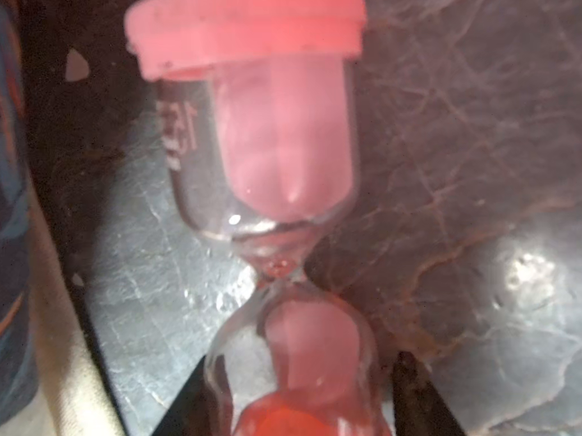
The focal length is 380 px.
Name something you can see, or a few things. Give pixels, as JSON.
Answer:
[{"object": "pink hourglass", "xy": [270, 127]}]

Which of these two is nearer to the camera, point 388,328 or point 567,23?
point 567,23

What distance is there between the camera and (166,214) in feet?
0.360

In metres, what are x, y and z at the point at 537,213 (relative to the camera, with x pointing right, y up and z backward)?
(0.054, 0.001, -0.082)

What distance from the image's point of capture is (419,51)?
0.260 feet

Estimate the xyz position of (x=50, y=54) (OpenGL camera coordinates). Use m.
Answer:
(-0.069, 0.044, -0.106)

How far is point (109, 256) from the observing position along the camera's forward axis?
12.0 centimetres

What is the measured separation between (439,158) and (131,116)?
82mm

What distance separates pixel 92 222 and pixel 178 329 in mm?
40

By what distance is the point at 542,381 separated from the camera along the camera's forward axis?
0.307 feet

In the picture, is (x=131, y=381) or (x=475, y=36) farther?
(x=131, y=381)

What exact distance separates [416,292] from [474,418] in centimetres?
3.4

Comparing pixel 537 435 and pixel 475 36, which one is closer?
pixel 475 36

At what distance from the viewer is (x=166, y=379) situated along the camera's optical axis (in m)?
0.126

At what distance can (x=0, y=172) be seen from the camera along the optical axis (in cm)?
7.8

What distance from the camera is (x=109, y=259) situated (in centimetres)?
12.0

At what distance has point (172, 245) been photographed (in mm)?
112

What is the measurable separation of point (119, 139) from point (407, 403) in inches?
3.75
